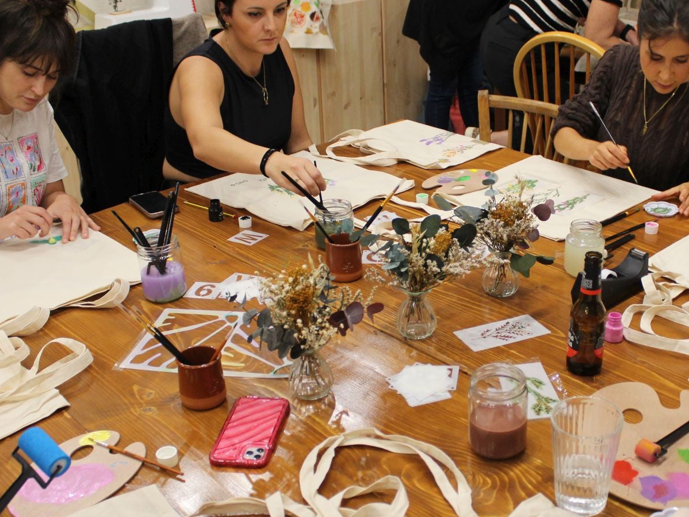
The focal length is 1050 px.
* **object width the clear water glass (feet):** 0.2
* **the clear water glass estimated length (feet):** 0.4
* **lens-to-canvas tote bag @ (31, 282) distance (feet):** 5.2
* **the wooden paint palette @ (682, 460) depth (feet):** 4.0
